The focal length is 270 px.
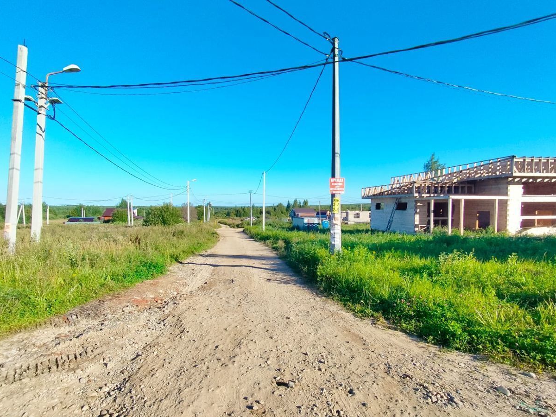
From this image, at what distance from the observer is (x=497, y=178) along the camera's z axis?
19668 mm

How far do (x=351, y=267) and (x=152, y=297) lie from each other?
16.0ft

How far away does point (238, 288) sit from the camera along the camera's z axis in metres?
7.16

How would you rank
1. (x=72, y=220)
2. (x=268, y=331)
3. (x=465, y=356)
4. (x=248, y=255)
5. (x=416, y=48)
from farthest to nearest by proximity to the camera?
(x=72, y=220)
(x=248, y=255)
(x=416, y=48)
(x=268, y=331)
(x=465, y=356)

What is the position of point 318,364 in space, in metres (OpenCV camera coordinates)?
(0.48, 1.89, 3.30)

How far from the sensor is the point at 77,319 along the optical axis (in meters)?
4.74

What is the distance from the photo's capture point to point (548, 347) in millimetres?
3304

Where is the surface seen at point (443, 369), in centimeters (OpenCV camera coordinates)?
(192, 188, 320)

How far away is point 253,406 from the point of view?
2.53m

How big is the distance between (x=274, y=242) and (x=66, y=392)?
53.0 ft

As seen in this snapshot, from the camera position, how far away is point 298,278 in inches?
325

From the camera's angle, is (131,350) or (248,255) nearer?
(131,350)

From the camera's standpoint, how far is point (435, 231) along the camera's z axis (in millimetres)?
19340

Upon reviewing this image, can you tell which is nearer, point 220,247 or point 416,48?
point 416,48

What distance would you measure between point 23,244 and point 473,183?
27.4 meters

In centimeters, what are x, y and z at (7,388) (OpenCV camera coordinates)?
(-282, 188, 283)

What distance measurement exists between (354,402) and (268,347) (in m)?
1.44

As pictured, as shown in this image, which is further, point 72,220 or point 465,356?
point 72,220

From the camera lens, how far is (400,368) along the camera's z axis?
324cm

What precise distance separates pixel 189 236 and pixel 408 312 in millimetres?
16056

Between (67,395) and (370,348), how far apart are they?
3508 mm

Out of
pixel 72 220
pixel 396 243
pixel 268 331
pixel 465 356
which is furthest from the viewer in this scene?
pixel 72 220

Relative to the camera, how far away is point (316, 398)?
2.65 metres
